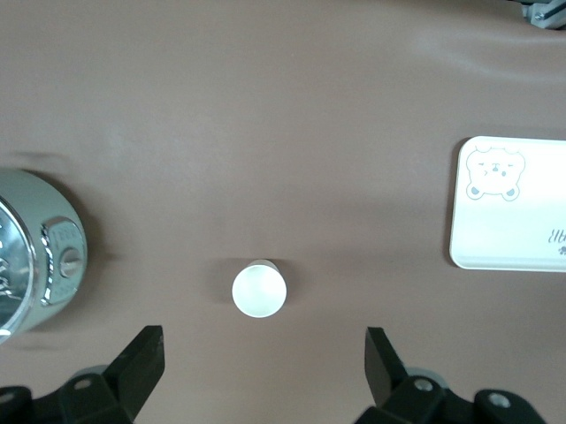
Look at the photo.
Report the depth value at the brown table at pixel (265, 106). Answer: Maybe 54.3 cm.
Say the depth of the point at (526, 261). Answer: I'd say 58.6 cm.
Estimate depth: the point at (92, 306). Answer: Roughly 56.3 cm.
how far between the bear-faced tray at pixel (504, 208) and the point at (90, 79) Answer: Approximately 70.3 cm.
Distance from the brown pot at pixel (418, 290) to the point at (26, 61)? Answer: I'd need a view that shows the brown pot, and this one doesn't.
